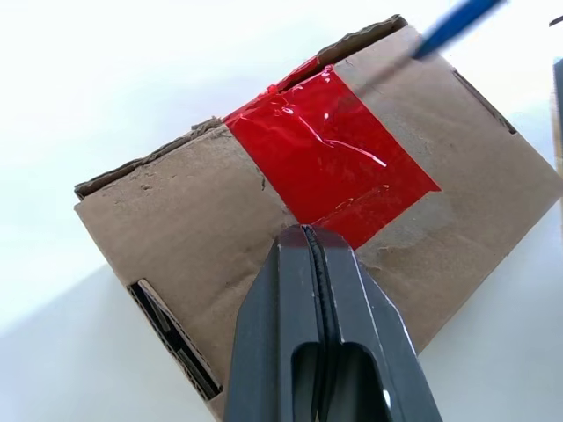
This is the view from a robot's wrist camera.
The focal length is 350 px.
what depth is point 379,133 at
In centimetres, please. -> about 13 cm
Which one's nearer, point 172,236 or point 427,189? -> point 172,236
Let me know the depth of point 508,177. In centimetres, please. -> about 13 cm
depth from camera for point 287,138
In centimetres, please. -> about 12 cm
How far do you reckon point 401,335 is from point 172,236? In centimetres, please. -> about 7 cm
Which has the lower depth value, point 375,151 or point 401,335? -> point 401,335
